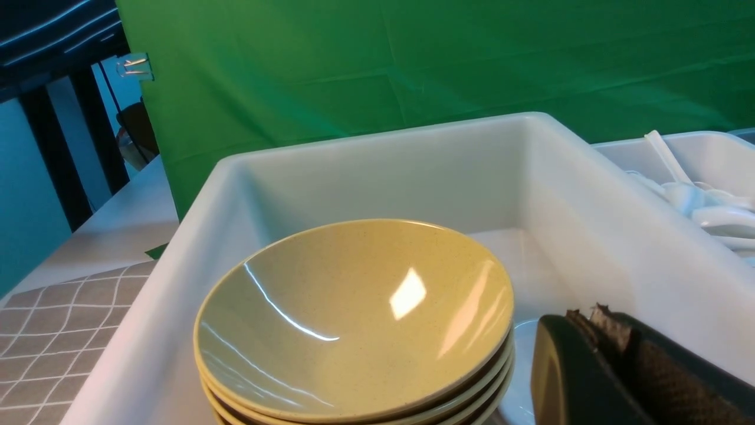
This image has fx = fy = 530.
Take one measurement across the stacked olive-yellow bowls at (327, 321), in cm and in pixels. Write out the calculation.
Real size ~ 19.9 cm
Endpoints: (195, 321), (512, 321)
Size in the image = 512 - 195 = 317 px
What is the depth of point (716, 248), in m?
0.349
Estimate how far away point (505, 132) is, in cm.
63.4
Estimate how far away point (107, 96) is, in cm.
89.3
